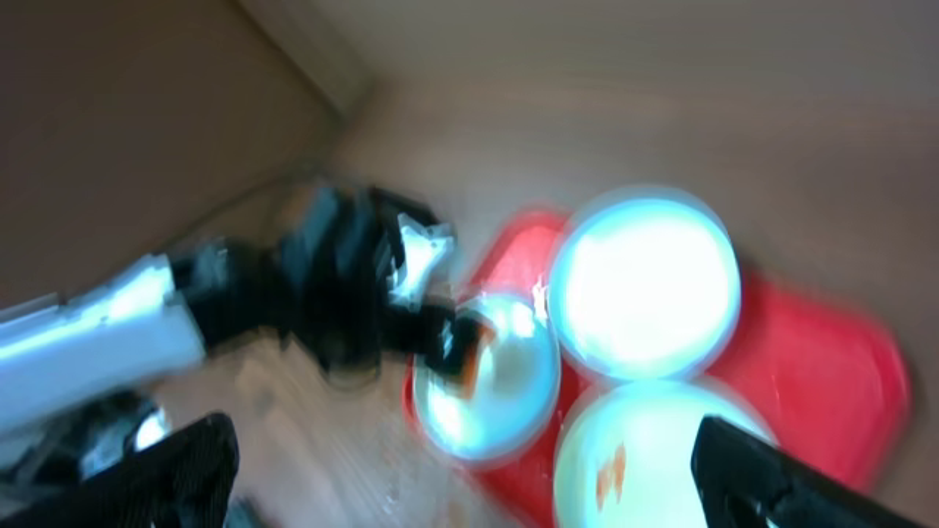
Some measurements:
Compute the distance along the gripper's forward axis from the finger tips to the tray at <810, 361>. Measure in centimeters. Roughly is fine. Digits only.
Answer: 25
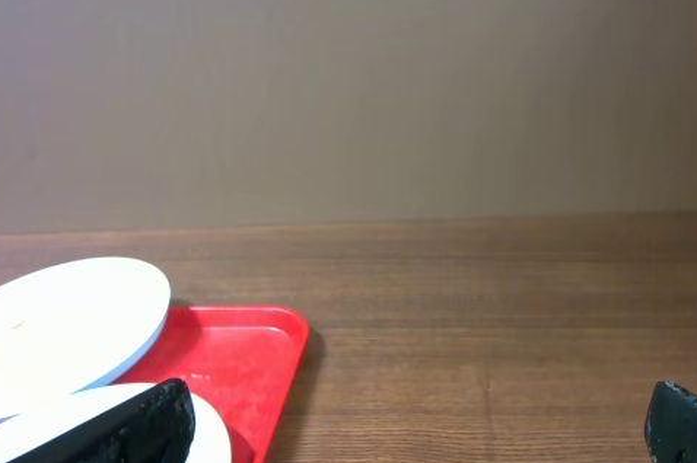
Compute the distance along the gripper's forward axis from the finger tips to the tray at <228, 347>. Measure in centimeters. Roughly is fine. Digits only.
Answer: 25
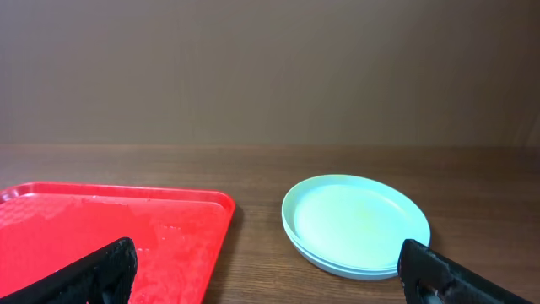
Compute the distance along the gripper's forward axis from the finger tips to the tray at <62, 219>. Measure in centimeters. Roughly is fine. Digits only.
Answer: 25
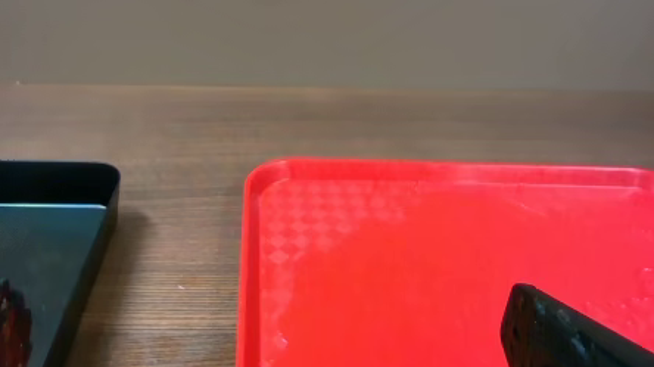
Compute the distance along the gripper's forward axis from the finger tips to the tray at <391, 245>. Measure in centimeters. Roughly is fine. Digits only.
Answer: 22
